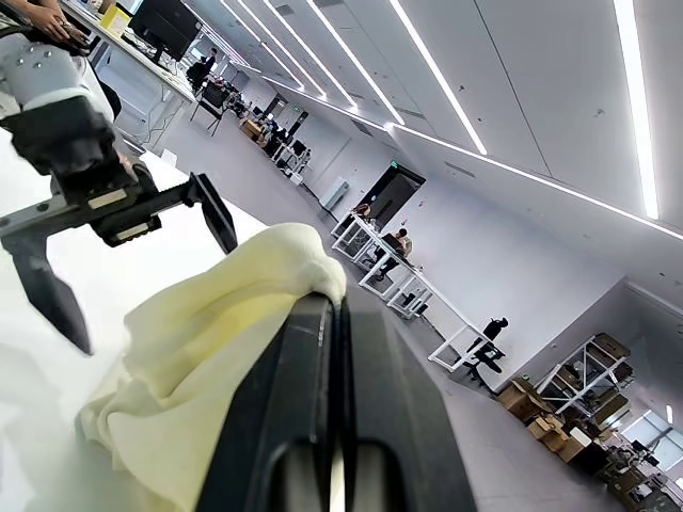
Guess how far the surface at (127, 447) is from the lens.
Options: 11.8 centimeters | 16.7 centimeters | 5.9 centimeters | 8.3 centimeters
16.7 centimeters

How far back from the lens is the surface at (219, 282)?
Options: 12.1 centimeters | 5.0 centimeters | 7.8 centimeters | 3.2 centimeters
12.1 centimeters

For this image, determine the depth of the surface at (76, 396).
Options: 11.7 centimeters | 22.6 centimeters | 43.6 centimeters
22.6 centimeters

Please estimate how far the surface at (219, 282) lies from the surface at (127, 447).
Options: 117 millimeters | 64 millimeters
117 millimeters

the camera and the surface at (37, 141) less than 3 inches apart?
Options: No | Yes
No

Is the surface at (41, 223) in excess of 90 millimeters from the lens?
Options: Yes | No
Yes

